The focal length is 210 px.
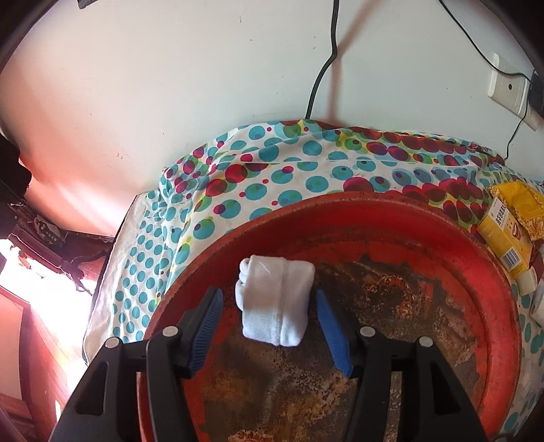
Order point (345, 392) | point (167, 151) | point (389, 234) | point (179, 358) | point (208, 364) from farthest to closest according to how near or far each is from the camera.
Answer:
point (167, 151), point (389, 234), point (208, 364), point (345, 392), point (179, 358)

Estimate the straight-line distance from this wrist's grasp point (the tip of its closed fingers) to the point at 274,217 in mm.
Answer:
54

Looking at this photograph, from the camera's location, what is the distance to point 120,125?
313 mm

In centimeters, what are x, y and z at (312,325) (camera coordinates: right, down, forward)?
(3.3, 6.9, 14.5)

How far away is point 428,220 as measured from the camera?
5.33 inches

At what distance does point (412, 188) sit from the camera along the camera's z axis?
0.193 metres

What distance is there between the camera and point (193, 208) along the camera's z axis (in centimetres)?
24.1

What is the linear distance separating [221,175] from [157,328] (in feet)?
0.603

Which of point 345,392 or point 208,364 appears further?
point 208,364

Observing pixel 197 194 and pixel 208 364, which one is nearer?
pixel 208 364

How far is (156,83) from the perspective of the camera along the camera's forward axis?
235mm

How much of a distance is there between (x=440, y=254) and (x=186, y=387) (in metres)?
0.251

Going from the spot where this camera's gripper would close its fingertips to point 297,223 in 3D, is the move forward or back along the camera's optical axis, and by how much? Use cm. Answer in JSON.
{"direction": "forward", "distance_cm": 3.2}

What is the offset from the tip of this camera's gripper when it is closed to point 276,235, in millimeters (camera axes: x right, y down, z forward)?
(7, -34, 33)

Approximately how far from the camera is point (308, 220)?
6.40 inches

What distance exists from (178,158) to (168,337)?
15.83 inches

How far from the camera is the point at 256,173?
0.241 m

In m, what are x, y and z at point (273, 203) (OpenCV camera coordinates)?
(0.006, -0.032, 0.213)

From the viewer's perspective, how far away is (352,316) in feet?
0.281

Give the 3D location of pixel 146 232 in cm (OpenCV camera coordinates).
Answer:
(-28.6, -0.7, 43.1)

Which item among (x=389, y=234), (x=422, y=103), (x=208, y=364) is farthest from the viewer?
(x=422, y=103)

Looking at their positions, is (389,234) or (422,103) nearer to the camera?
(389,234)

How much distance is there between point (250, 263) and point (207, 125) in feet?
0.948

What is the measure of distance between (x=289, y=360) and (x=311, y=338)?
0.024 metres

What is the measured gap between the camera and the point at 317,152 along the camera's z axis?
24.0 centimetres

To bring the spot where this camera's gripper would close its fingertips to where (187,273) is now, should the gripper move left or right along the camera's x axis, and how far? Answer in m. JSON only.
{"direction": "left", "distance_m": 0.060}

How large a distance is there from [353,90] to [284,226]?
0.223 metres
